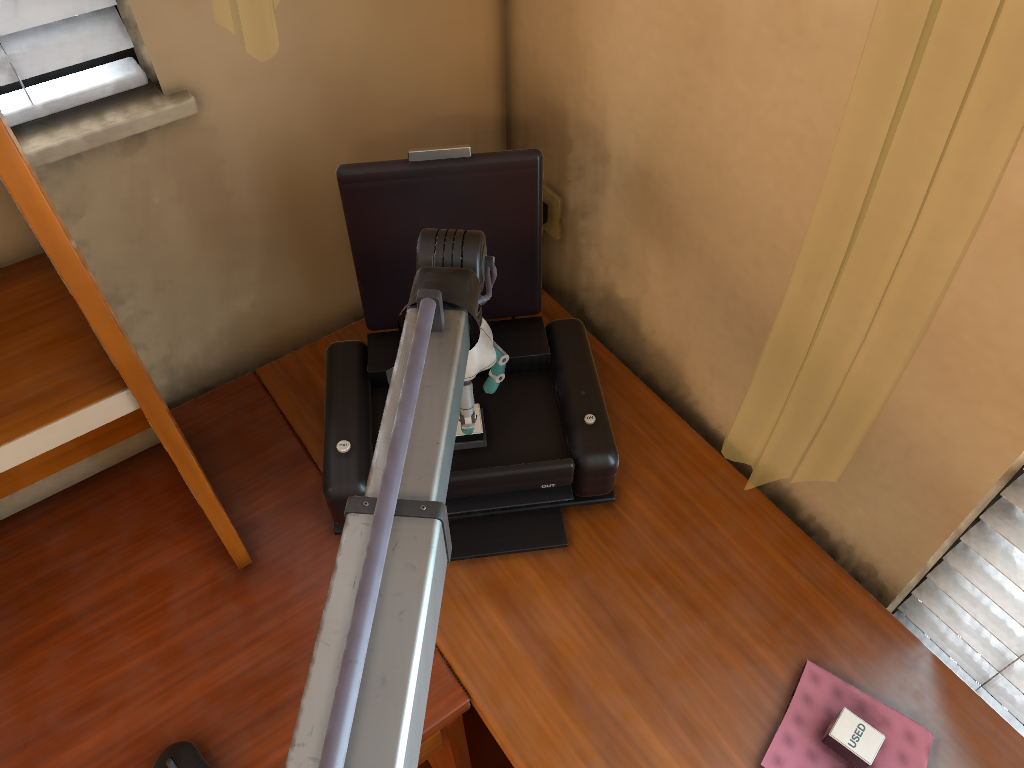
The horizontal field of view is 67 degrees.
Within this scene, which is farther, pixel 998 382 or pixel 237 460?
pixel 237 460

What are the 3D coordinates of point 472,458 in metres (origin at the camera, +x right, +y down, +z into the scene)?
(-0.055, 0.103, 1.076)

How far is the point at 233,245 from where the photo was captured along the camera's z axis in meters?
1.149

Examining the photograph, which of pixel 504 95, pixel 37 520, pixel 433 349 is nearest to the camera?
pixel 433 349

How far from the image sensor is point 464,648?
38.66 inches

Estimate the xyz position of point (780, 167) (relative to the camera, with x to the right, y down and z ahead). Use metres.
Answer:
(0.300, -0.242, 0.870)

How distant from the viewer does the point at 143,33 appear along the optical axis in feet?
2.942

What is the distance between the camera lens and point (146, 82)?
950mm

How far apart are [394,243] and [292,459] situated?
36.4 cm

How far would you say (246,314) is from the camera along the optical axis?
124.5 cm

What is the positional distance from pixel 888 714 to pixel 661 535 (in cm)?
33.9

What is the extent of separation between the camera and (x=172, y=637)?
99.4cm

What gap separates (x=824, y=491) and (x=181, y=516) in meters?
0.900

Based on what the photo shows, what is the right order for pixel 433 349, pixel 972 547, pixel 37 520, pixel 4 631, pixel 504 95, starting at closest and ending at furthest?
pixel 433 349
pixel 972 547
pixel 4 631
pixel 37 520
pixel 504 95

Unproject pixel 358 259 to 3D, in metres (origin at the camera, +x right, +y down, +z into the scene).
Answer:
(-0.212, -0.172, 1.076)

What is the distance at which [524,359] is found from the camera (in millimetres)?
1155

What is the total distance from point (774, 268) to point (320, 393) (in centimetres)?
71.3

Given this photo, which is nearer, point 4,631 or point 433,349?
point 433,349

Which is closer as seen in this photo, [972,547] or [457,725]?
[972,547]

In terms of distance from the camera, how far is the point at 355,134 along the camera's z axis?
1.152 metres

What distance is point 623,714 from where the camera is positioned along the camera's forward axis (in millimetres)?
930

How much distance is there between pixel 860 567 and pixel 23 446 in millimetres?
1022

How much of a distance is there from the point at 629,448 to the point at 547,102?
0.541 m
